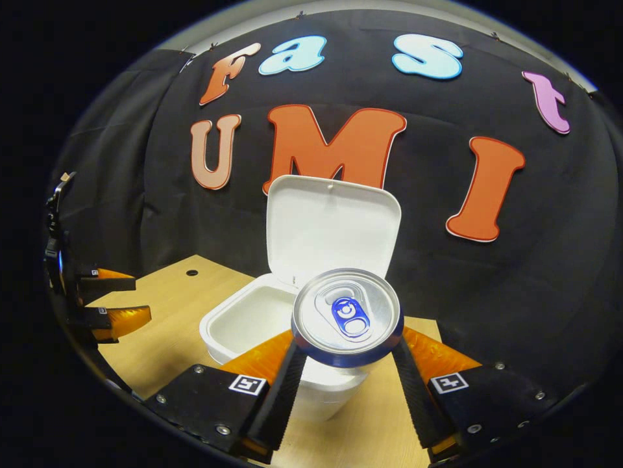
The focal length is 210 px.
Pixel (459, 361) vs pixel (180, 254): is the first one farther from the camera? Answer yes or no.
no
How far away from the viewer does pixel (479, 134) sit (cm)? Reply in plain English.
Pixel (479, 134) sits 30.4 cm from the camera.
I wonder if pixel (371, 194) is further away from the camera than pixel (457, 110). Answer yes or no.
no
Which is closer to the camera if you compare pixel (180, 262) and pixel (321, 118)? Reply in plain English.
Between pixel (180, 262) and pixel (321, 118), the one that comes first in depth is pixel (321, 118).
